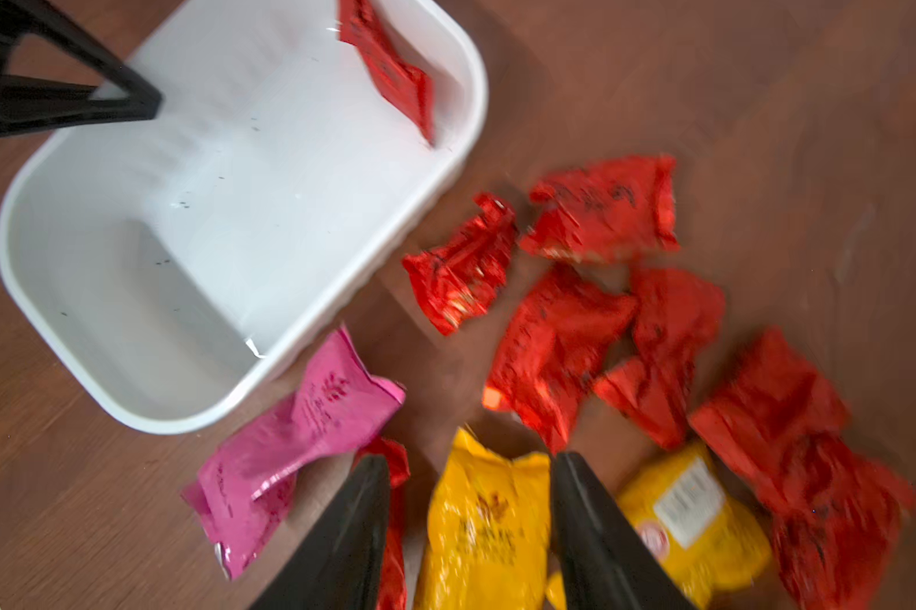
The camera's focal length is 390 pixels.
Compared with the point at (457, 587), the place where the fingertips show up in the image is higher.
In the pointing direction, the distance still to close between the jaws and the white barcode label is 60 millimetres.
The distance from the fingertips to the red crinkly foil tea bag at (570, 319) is 129 millimetres.
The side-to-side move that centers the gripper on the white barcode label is 105 millimetres to the right.
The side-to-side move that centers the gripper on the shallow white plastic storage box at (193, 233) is 188 millimetres to the left.
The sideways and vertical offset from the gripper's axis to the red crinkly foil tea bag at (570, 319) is 50 millimetres to the right and 34 millimetres down.
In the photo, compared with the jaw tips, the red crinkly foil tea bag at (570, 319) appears higher.
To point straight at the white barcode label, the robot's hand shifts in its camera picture down.
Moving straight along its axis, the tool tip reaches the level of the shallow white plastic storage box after 172 millimetres.
